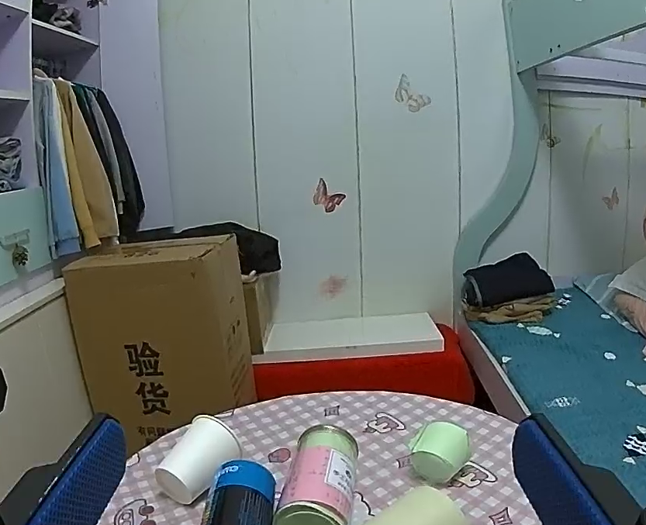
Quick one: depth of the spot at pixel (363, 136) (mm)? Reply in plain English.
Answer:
Depth: 1775 millimetres.
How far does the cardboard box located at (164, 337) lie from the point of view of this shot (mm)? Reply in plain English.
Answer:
Somewhere near 1191 millimetres.
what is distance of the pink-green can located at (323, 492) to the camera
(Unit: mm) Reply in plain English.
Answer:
Looks like 384 millimetres.
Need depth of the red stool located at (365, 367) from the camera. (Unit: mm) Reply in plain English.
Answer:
Somewhere near 1565 millimetres.
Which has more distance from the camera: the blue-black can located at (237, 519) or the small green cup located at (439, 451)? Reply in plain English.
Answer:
The small green cup, I'd say.
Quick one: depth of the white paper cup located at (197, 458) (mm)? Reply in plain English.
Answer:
464 millimetres or so.
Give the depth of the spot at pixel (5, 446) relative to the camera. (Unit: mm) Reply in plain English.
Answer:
854 millimetres or so.
